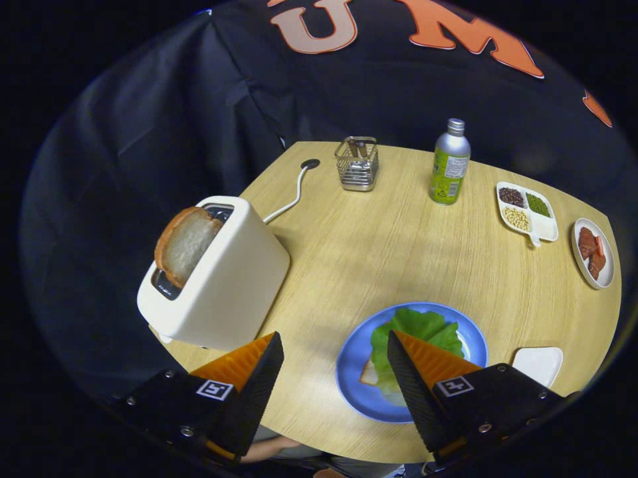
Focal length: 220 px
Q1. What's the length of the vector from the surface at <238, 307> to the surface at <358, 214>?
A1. roughly 304 millimeters

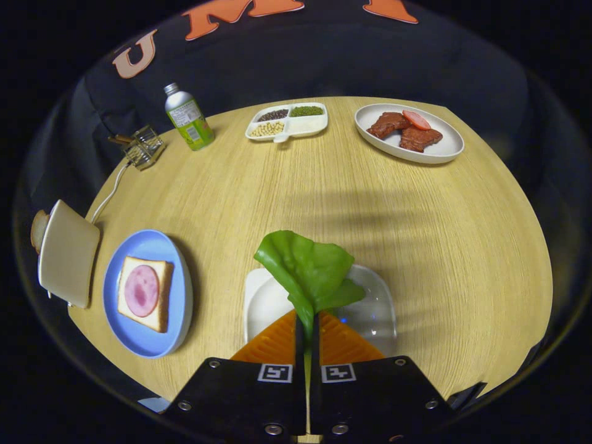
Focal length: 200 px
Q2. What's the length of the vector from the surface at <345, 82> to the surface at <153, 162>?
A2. roughly 582 millimeters

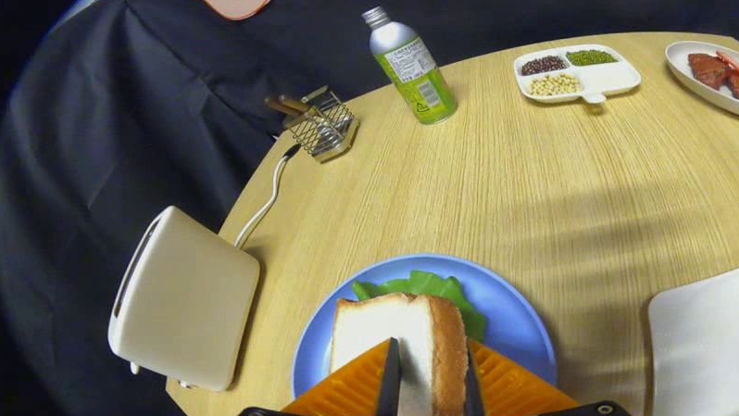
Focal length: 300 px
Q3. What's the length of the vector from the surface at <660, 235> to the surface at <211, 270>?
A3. roughly 452 millimeters

